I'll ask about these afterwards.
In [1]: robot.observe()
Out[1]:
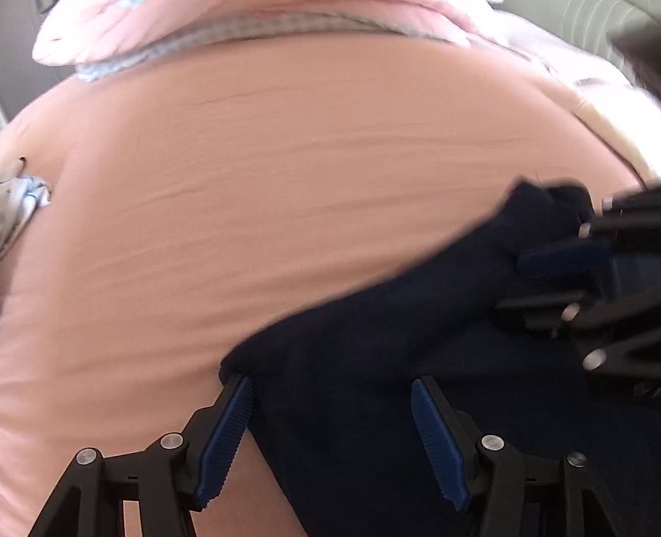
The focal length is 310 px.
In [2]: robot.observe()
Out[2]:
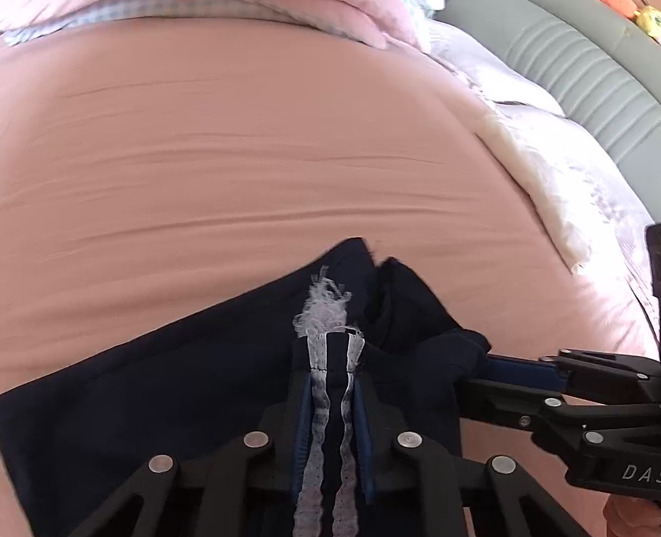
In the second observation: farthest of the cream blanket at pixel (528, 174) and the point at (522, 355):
the cream blanket at pixel (528, 174)
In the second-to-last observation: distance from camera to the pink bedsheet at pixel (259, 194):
0.18 m
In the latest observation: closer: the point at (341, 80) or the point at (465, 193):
the point at (465, 193)
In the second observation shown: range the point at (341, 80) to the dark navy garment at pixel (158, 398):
0.36 m
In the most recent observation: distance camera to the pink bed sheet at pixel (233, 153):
0.20 m
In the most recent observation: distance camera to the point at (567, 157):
0.45 m
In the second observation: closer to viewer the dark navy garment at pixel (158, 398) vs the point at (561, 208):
the dark navy garment at pixel (158, 398)
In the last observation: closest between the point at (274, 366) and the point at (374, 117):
the point at (274, 366)
